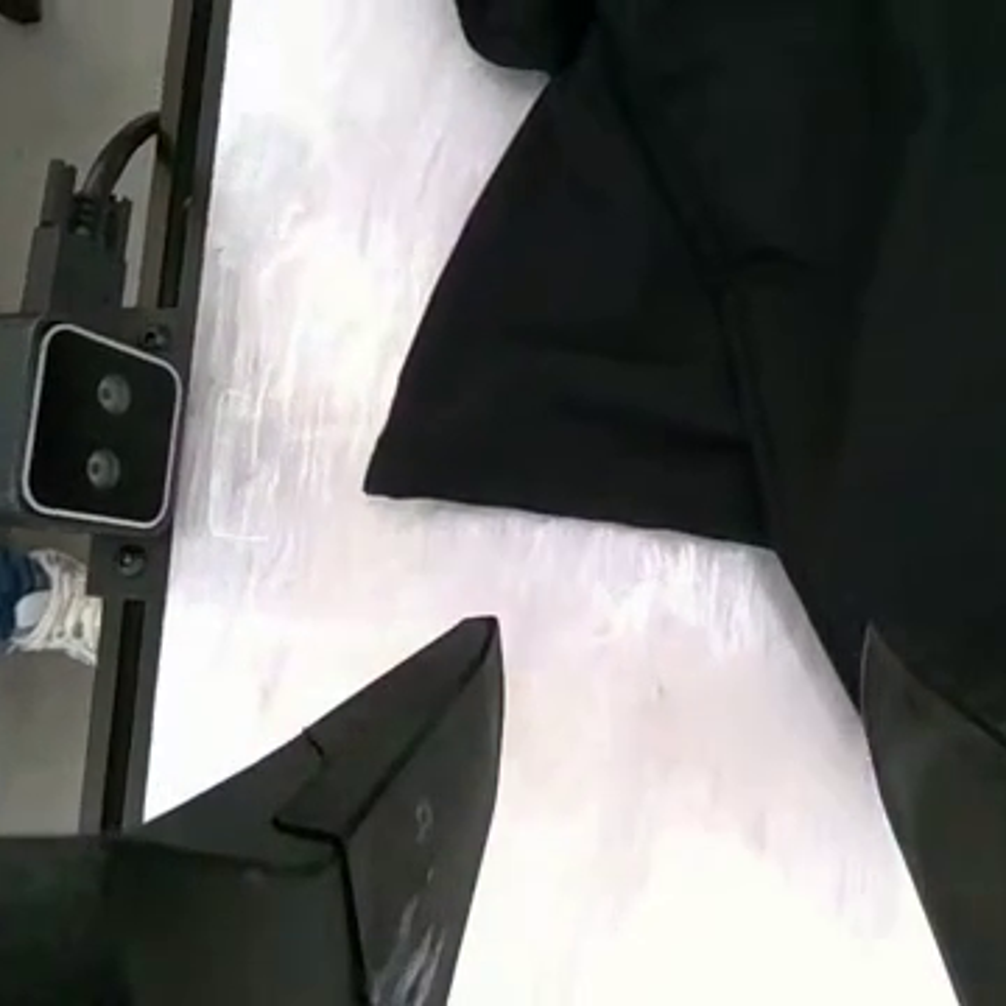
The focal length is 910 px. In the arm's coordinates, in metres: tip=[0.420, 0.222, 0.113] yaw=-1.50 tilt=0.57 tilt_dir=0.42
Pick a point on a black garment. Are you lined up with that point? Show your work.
Black garment: pixel (962, 294)
Going straight down, the gripper lands at: (739, 663)
Error right in the image ~ 0.053 m
Error up in the image ~ 0.084 m
Image right, in the arm's axes = (cos(yaw), sin(yaw)) = (cos(-1.50), sin(-1.50)) = (0.071, -0.997)
Image up, in the arm's axes = (-sin(yaw), cos(yaw)) = (0.997, 0.071)
Move = error right * image right + error up * image up = 0.053 * (0.071, -0.997) + 0.084 * (0.997, 0.071) = (0.088, -0.047) m
Target = tip + move = (0.420, 0.222) + (0.088, -0.047) = (0.508, 0.175) m
Length of the move = sqrt(0.088**2 + (-0.047)**2) = 0.100 m
Lined up (within 0.02 m)? 0.100 >= 0.02, so no
